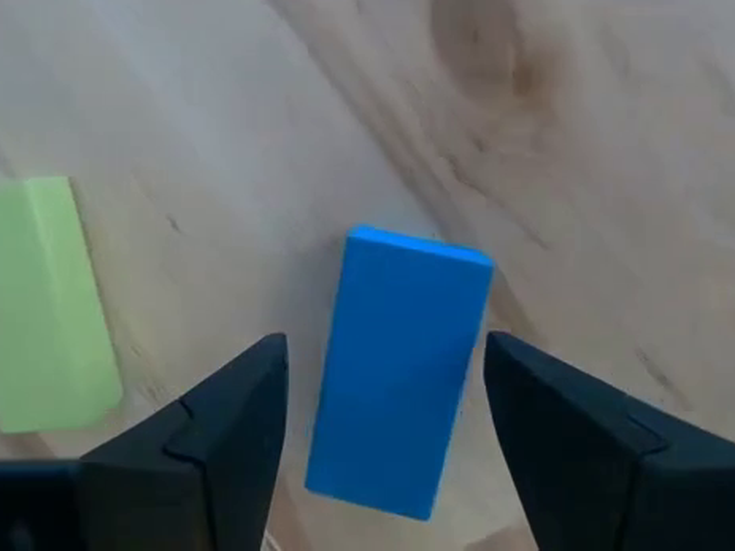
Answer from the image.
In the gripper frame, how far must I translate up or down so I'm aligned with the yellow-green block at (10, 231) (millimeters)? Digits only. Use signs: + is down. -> -21
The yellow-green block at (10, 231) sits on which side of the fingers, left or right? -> left
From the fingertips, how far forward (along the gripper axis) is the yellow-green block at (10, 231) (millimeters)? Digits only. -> 20
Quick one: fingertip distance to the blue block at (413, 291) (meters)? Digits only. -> 0.015
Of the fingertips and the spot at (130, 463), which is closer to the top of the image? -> the fingertips
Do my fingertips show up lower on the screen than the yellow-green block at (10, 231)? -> yes
